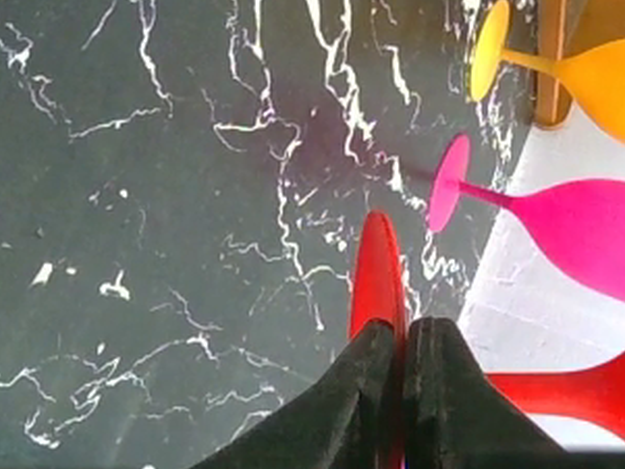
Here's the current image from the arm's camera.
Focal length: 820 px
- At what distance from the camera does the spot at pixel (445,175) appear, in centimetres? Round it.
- 57 centimetres
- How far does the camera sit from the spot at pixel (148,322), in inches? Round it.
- 11 inches
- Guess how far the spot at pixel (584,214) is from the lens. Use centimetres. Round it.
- 53 centimetres
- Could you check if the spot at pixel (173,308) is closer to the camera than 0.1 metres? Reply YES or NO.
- NO
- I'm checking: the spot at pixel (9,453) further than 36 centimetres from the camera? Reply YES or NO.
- NO
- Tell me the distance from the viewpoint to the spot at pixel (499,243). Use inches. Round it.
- 33 inches
